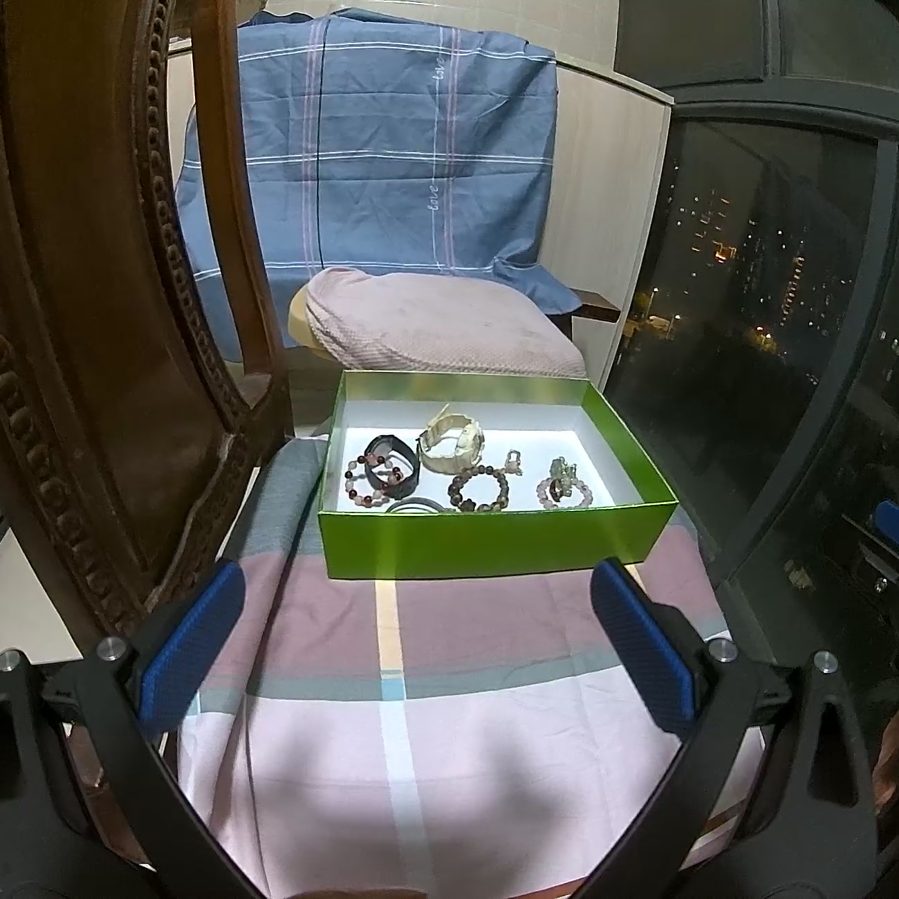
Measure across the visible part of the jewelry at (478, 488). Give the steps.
Physical size ≈ 5.8 cm
Edge pixels: (448, 488), (508, 488)
Size in pixels = 508 − 448 = 60 px
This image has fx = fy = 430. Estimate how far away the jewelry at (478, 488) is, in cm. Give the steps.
Depth = focal length × physical size ÷ size in pixels = 430 × 5.8 ÷ 60 = 41.6 cm
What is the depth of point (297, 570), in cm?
30.5
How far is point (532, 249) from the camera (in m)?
1.00
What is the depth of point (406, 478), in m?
0.38
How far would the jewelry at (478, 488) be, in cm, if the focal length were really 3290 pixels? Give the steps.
Depth = focal length × physical size ÷ size in pixels = 3290 × 5.8 ÷ 60 = 318.0 cm
